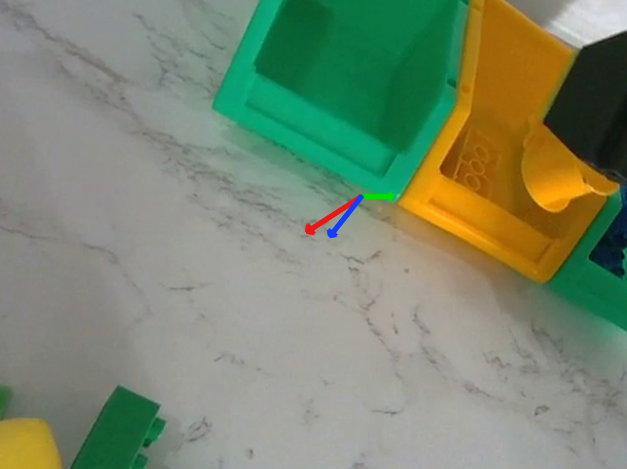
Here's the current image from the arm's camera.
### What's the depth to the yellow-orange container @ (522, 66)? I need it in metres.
0.431

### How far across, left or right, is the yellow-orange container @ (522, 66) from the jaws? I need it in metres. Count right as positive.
0.131

